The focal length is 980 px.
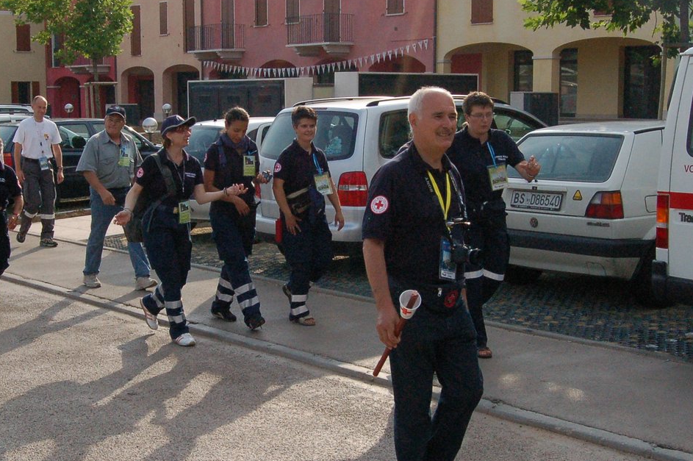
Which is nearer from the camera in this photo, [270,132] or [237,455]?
[237,455]

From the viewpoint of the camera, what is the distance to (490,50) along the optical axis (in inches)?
1292

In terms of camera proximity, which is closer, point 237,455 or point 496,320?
point 237,455

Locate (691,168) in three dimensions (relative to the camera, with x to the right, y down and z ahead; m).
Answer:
(2.29, -0.41, 6.56)

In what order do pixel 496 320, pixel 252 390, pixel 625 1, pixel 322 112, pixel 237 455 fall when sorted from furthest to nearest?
pixel 625 1
pixel 322 112
pixel 496 320
pixel 252 390
pixel 237 455

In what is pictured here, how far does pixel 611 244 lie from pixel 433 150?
4.52 meters

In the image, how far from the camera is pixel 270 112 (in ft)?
64.2

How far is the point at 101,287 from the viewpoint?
33.6ft

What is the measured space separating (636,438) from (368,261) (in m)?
2.18

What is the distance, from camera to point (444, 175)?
4.48 metres

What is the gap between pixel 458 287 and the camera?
441 cm

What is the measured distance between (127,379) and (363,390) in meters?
1.67

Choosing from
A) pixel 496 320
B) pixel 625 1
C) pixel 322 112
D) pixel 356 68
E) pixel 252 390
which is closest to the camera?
pixel 252 390

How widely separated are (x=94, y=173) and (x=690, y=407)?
21.2 ft

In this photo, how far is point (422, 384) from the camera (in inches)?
174

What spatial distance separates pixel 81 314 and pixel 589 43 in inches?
905

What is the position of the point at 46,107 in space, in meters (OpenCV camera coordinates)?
(-3.98, -1.63, 12.82)

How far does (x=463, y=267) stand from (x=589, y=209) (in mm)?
4406

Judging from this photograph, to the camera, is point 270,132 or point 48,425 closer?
point 48,425

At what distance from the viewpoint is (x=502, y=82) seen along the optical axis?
33080 mm

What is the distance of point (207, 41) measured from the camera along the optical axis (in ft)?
139

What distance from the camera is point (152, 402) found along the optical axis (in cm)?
625

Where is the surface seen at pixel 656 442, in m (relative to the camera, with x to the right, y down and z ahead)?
(1.70, 1.16, 5.42)
